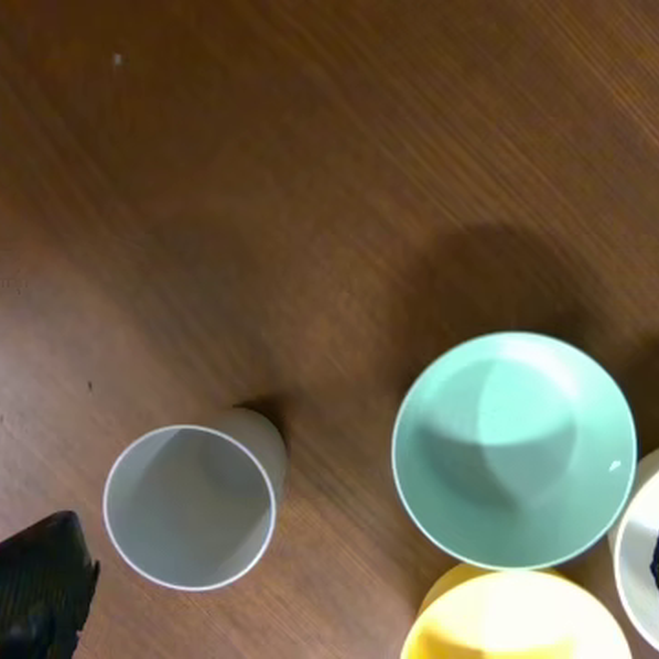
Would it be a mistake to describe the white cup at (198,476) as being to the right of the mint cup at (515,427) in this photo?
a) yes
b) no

a

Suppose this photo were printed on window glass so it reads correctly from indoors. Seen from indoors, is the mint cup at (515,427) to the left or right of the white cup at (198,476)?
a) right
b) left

a

